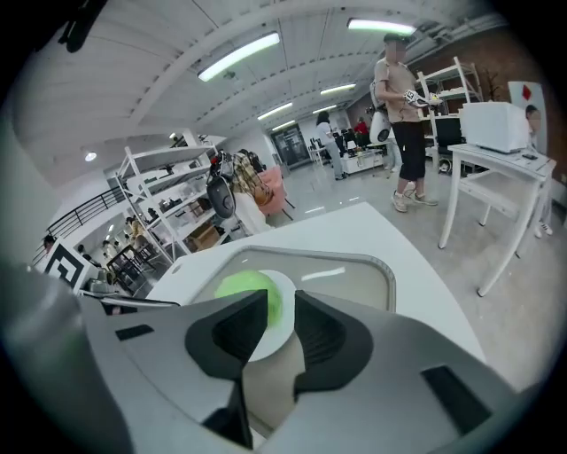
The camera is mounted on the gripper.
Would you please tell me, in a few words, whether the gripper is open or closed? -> It is open.
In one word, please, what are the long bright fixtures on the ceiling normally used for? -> Lighting
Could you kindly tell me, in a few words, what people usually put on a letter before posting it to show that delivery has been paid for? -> A postage stamp.
Find which of point 180,231 and the point @ 240,286 lies farther from the camera. -> point 180,231
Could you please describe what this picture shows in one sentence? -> A gripper reaches over a white table holding a tray with a round white item and something light green, in a busy indoor workspace with shelves, tables and several people in the background.
From this vantage point, how far off is point 229,238? Roughly is fine. Don't use digits. -> two hundred thirty-four centimetres
